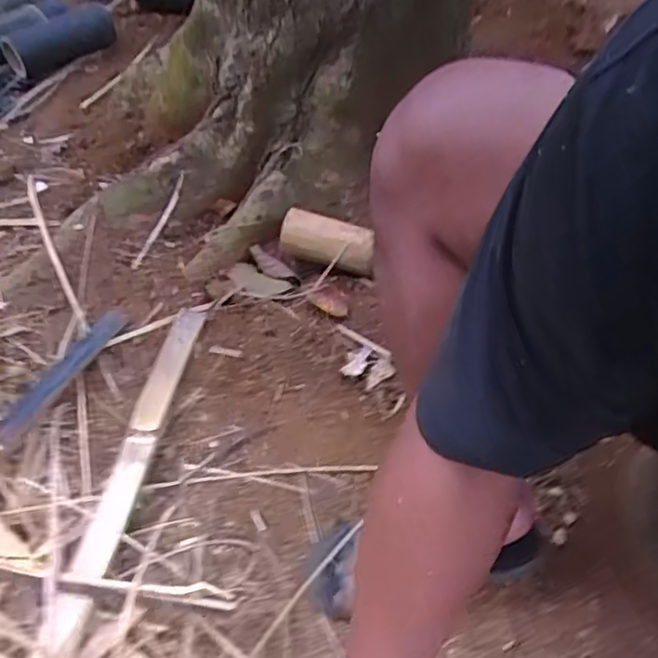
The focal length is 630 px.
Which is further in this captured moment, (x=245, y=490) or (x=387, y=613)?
(x=245, y=490)

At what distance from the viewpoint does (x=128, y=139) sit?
1275 mm

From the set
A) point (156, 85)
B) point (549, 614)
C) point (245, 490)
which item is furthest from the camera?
point (156, 85)

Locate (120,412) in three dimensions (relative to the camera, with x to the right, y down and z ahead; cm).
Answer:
(-28.2, 11.3, 84.6)

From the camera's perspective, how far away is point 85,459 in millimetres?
808

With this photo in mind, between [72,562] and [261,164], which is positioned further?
[261,164]

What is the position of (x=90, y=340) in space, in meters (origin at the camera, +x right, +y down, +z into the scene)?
(-0.342, 0.017, 0.898)

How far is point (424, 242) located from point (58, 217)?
2.923 feet

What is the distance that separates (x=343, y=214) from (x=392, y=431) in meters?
0.392

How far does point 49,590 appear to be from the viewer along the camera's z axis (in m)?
0.655

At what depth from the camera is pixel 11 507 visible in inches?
29.71

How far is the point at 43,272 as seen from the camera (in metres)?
0.969

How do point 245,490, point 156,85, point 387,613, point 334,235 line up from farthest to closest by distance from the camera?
point 156,85, point 334,235, point 245,490, point 387,613

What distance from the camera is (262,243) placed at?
101.1 cm

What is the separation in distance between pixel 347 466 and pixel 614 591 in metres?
0.332

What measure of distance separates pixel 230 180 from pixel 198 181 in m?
0.053

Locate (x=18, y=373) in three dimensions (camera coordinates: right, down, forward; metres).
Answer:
(-0.438, 0.062, 0.880)

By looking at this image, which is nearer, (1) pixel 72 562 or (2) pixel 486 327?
(2) pixel 486 327

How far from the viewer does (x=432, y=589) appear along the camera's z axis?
0.400 meters

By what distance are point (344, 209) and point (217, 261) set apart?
0.731 ft

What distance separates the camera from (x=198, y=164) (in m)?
1.019

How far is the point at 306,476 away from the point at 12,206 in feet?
2.520

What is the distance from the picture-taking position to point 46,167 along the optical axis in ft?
3.904
